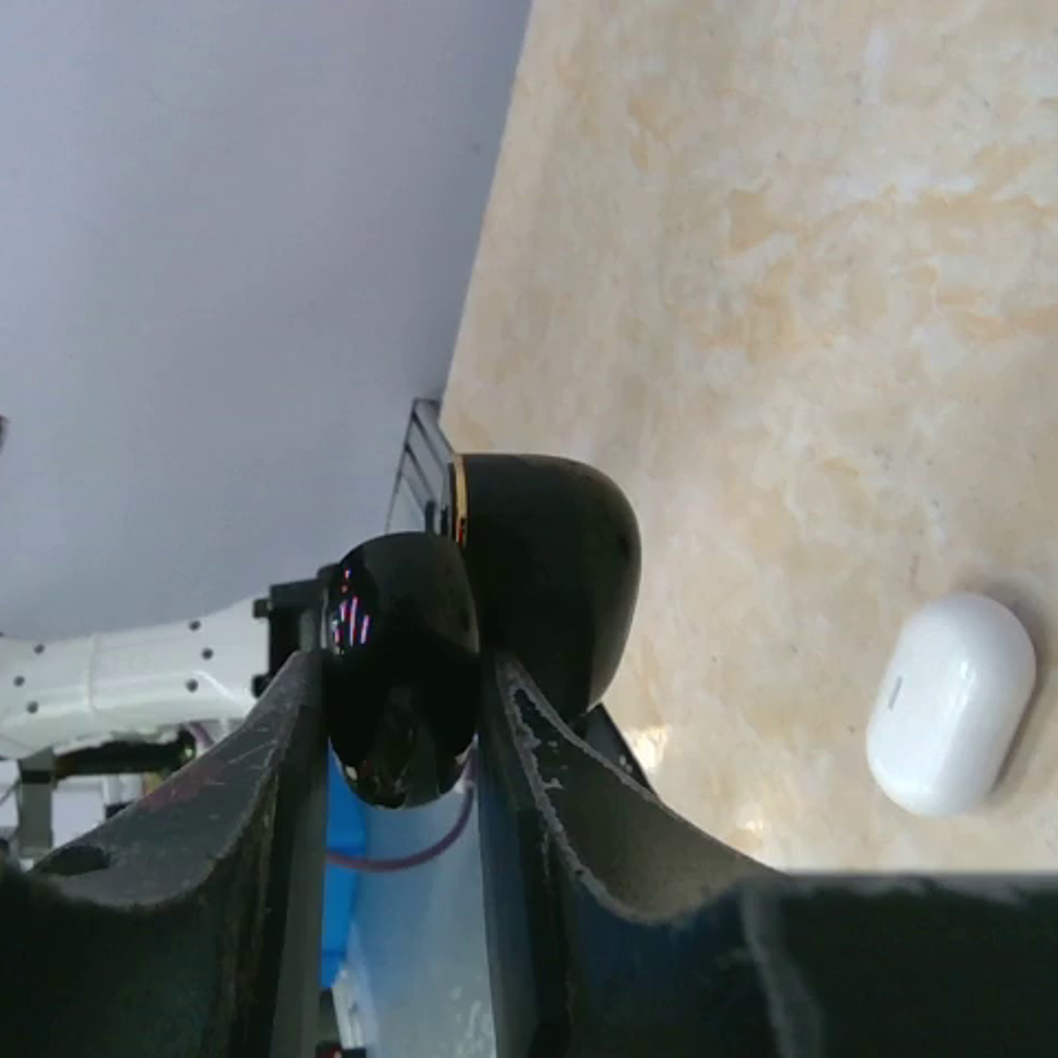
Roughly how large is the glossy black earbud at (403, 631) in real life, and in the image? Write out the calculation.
Actual span ≈ 3.8 cm
Edges: (403, 534), (403, 805)
Span in pixels = 805 − 534 = 271 px
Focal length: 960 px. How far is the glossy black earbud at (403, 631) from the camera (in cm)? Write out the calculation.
Distance = focal length × actual span ÷ span in pixels = 960 × 3.8 ÷ 271 = 13.5 cm
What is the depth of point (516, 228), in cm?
64.1
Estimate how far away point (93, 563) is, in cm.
83.3
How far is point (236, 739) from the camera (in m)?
0.104
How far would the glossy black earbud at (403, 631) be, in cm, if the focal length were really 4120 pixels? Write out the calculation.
Distance = focal length × actual span ÷ span in pixels = 4120 × 3.8 ÷ 271 = 57.8 cm
